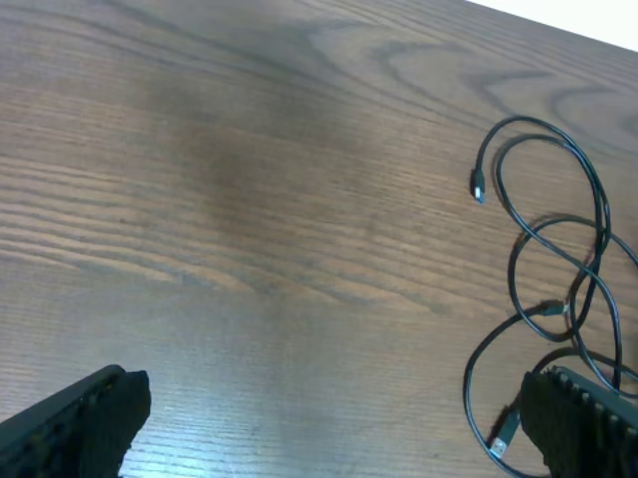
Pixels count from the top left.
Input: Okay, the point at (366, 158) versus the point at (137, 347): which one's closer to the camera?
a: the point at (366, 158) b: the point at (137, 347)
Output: b
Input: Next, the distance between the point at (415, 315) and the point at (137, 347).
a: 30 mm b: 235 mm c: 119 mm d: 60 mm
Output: b
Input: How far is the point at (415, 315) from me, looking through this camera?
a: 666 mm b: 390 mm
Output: b
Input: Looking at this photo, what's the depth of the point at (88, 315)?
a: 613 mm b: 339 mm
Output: b
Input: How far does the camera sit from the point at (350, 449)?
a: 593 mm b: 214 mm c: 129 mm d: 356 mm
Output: d
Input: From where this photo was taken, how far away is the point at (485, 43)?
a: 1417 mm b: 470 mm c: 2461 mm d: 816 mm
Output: b
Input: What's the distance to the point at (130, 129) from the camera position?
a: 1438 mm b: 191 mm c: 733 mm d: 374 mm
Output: d
